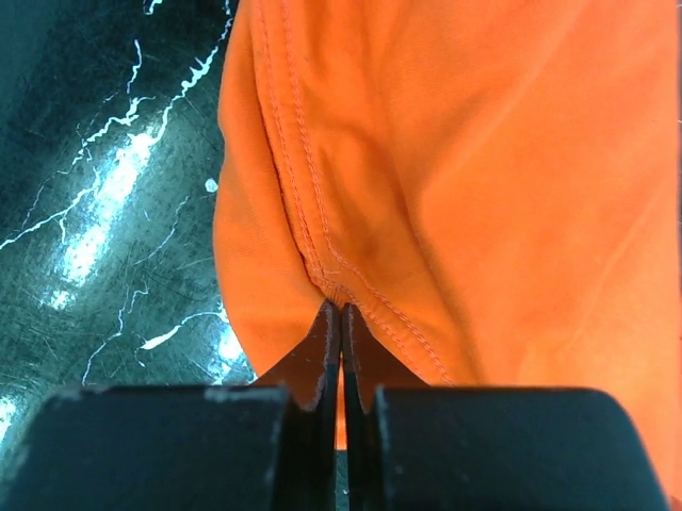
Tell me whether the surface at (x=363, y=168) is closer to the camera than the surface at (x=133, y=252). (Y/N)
Y
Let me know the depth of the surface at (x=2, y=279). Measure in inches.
6.7
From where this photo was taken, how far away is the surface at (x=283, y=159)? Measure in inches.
5.6
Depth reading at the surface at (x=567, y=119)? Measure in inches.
5.3
